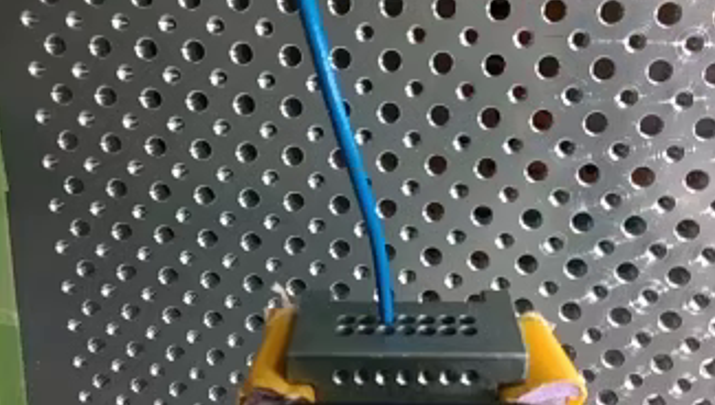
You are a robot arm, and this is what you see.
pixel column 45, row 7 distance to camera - 28.3 centimetres
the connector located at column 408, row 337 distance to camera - 12.1 centimetres
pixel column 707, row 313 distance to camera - 26.5 centimetres
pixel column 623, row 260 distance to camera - 26.5 centimetres
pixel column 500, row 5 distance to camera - 25.2 centimetres
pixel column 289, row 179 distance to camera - 28.4 centimetres
